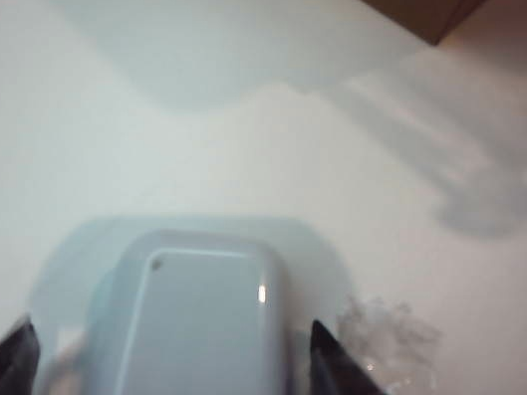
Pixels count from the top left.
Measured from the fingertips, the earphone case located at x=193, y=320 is 6 mm away.
